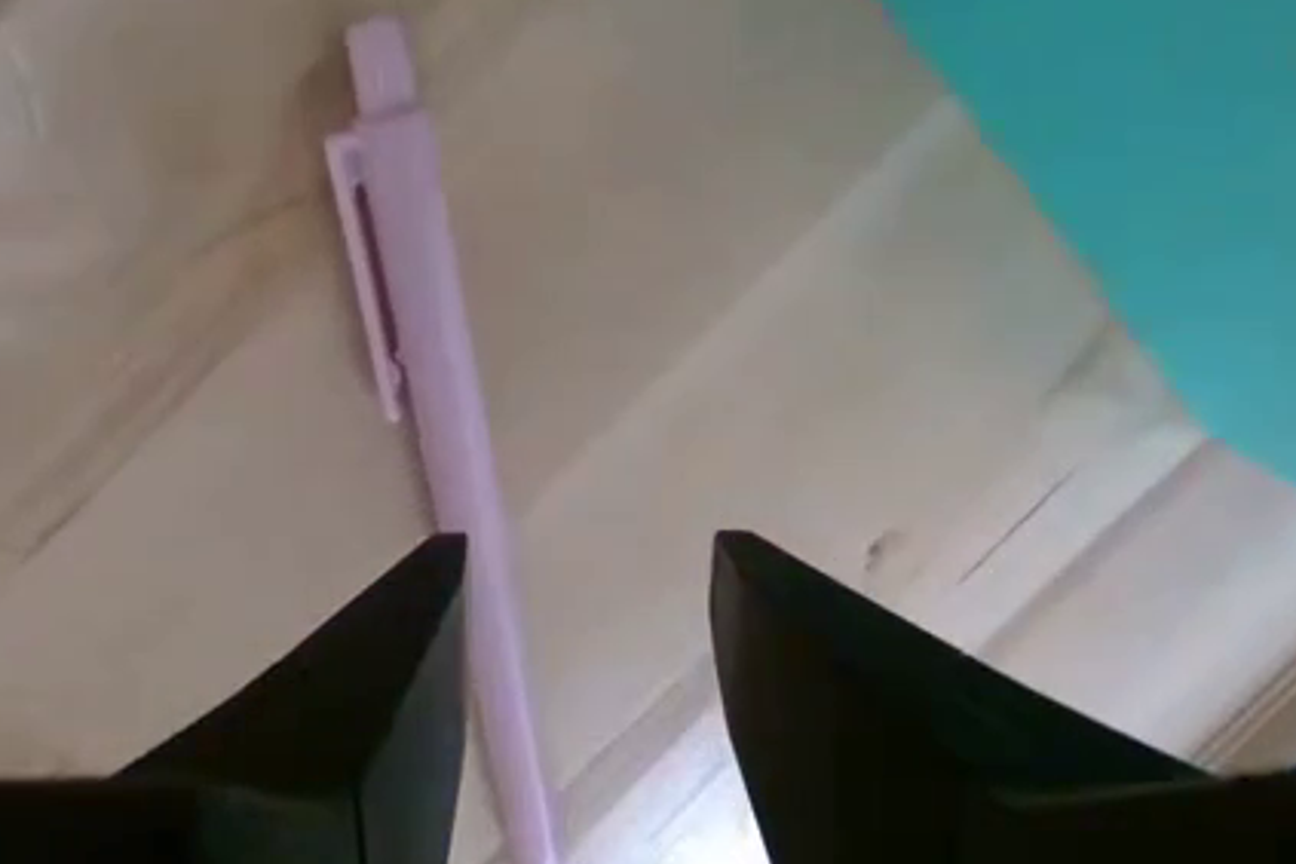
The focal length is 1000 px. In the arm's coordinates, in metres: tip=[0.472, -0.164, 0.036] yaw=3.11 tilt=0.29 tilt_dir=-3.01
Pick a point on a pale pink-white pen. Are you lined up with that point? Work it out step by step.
Pale pink-white pen: at (436, 461)
Where the gripper would land: (502, 445)
Error right in the picture ≈ -0.010 m
Error up in the picture ≈ -0.001 m
Picture right, in the arm's axes = (cos(yaw), sin(yaw)) = (cos(3.11), sin(3.11)) = (-1.000, 0.032)
Picture up, in the arm's axes = (-sin(yaw), cos(yaw)) = (-0.032, -1.000)
Move = error right × picture right + error up × picture up = -0.010 × (-1.000, 0.032) + (-0.001) × (-0.032, -1.000) = (0.010, 0.001) m
New position = tip + move = (0.472, -0.164) + (0.010, 0.001) = (0.482, -0.163) m
Distance to move = √(0.010² + 0.001²) = 0.010 m
Lined up (within 0.02 m)? 0.010 < 0.02, so yes
